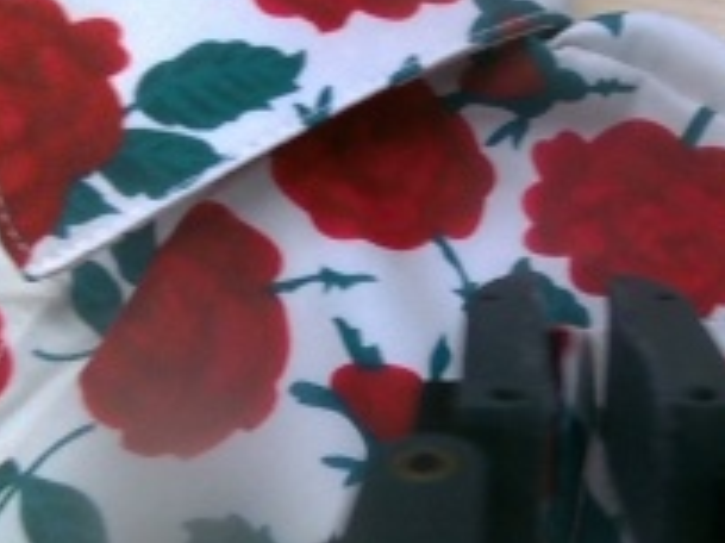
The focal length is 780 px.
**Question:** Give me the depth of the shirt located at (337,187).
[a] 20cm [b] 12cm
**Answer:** b

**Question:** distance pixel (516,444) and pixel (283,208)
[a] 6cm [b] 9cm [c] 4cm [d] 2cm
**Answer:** a

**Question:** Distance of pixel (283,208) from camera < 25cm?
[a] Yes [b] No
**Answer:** a

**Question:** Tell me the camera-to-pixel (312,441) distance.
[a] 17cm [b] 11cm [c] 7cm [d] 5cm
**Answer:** b

